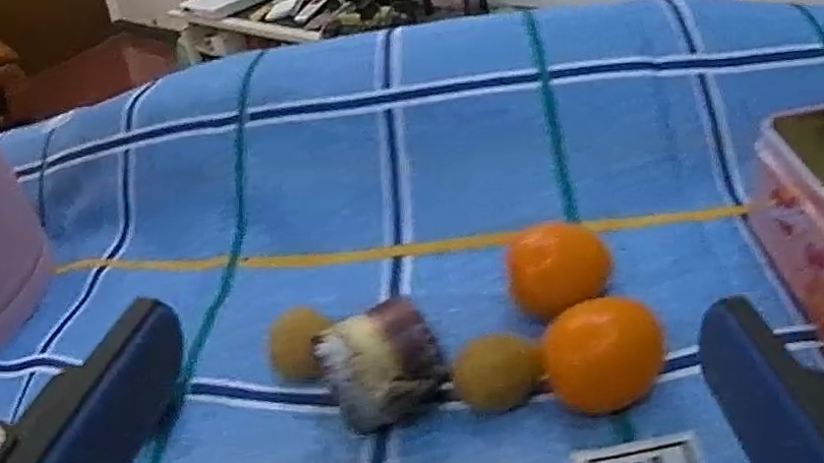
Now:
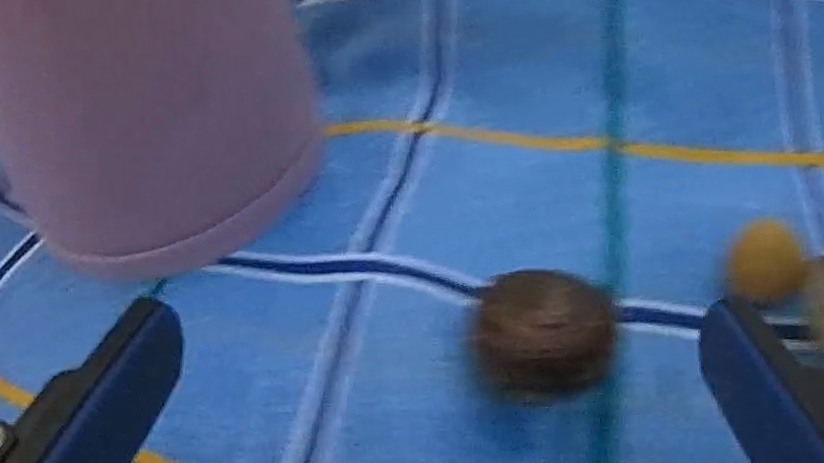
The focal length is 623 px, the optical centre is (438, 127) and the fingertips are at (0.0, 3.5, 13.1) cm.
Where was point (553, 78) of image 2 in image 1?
[200, 213]
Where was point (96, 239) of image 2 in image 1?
out of view
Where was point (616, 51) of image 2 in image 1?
[242, 183]
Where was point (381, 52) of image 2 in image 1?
[93, 206]
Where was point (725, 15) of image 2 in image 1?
[333, 136]
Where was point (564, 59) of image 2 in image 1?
[207, 196]
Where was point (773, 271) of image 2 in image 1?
[299, 349]
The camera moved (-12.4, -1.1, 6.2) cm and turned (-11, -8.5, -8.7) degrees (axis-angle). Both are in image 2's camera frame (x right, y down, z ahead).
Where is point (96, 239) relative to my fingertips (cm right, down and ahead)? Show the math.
In image 1: out of view, so can't triangulate
Depth by eye ≈ 19.4 cm
Right of the camera ≈ -12.1 cm
Down from the camera ≈ 4.0 cm
Offset = (right, down, depth) - fingertips = (-12.1, 4.0, 19.4) - (0.0, 3.5, 13.1) = (-12.1, 0.5, 6.3) cm
Would closing now pinch that exact spot? no
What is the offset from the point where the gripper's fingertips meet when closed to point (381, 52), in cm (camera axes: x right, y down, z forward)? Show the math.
In image 1: (93, 206)
Lens distortion: too large to triangulate
Depth by eye ≈ 28.5 cm
Right of the camera = (x - centre x) × depth / focal length = (381 - 438) × 28.5 / 623 = -2.6 cm
Down from the camera = (y - centre y) × depth / focal length = (52 - 127) × 28.5 / 623 = -3.4 cm
Offset = (right, down, depth) - fingertips = (-2.6, -3.4, 28.5) - (0.0, 3.5, 13.1) = (-2.6, -6.9, 15.4) cm
Would closing now pinch that exact spot? no
